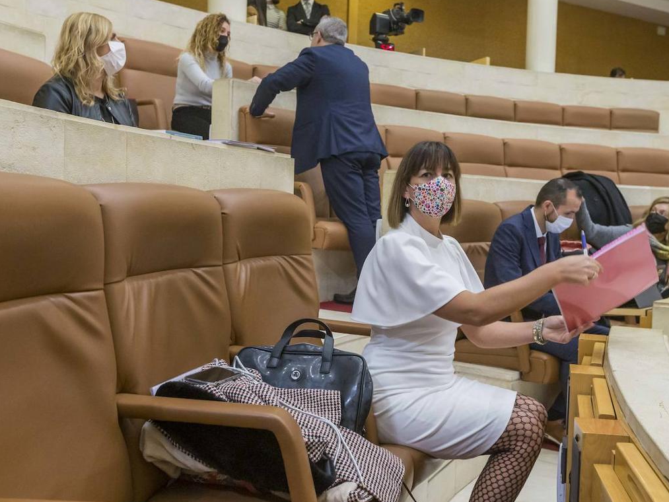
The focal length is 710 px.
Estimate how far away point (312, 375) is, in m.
1.444
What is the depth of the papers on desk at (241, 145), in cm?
222.3
